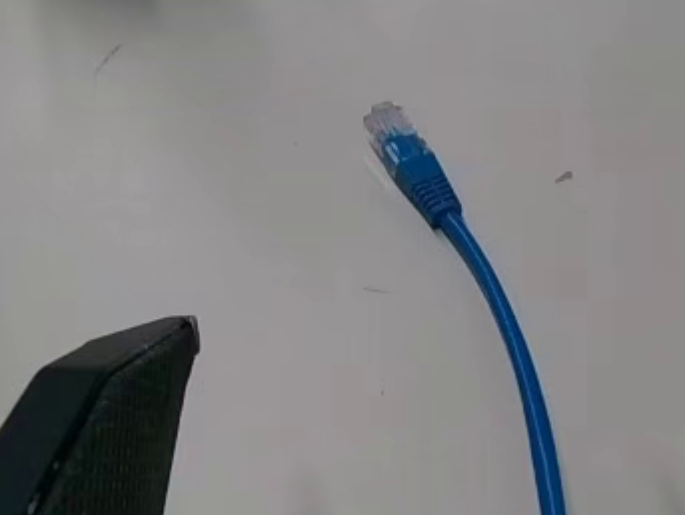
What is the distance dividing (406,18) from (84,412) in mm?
219

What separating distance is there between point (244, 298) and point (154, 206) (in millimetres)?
43

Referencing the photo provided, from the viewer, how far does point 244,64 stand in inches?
10.17

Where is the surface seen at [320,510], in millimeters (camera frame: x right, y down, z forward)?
(-4, 54, 167)

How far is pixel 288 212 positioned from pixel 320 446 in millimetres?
70

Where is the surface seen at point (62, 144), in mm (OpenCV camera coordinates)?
(-84, -34, 244)

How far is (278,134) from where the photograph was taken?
0.237 meters

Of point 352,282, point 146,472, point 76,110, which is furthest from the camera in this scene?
point 76,110

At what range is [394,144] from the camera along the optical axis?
0.225m

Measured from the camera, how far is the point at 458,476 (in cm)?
16.9

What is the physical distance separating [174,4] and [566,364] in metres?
0.188

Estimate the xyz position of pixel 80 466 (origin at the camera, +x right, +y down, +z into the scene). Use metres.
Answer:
(-0.022, 0.018, 0.068)

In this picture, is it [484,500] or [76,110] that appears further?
[76,110]

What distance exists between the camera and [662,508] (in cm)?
15.9

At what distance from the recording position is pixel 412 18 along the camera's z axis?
264 millimetres

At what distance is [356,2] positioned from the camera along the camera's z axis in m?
0.273

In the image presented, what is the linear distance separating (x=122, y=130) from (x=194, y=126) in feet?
0.074

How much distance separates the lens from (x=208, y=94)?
251 millimetres

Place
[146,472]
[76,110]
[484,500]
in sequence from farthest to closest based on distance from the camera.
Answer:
[76,110], [484,500], [146,472]

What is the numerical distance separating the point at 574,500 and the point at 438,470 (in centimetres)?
2.9

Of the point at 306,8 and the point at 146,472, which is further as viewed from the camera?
the point at 306,8

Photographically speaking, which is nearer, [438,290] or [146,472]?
[146,472]

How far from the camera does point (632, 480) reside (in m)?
0.163
